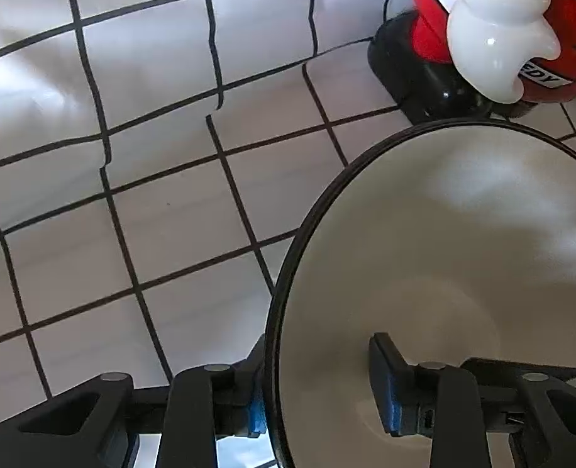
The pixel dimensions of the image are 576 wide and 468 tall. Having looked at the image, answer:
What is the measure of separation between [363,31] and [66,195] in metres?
0.141

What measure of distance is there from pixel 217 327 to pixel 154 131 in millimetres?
74

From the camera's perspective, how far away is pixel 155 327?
0.503 feet

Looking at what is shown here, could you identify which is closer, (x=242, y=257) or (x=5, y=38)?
(x=5, y=38)

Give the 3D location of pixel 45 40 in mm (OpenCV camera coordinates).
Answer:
(-74, -57, 120)

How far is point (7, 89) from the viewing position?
120 mm

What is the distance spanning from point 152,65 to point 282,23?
5.5cm

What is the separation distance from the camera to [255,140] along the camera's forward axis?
177 mm

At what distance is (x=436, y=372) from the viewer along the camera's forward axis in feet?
0.309

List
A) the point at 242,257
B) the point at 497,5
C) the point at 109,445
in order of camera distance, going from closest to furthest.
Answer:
the point at 109,445
the point at 497,5
the point at 242,257

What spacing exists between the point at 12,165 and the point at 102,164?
3.5 centimetres

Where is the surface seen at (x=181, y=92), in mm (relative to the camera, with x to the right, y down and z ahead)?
(-39, -51, 161)

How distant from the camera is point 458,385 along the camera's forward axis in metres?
0.087

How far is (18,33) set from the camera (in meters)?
0.113

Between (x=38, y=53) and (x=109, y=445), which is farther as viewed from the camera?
(x=38, y=53)

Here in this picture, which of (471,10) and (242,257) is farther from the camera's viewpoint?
(242,257)

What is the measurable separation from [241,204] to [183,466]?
0.376 feet

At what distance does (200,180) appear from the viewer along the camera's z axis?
0.555 ft

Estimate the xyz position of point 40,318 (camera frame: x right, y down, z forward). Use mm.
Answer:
(-87, 29, 146)

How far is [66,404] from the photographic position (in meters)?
0.078

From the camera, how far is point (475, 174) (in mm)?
134

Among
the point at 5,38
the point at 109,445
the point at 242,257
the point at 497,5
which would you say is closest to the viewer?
the point at 109,445

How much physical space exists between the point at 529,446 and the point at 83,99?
0.151 meters
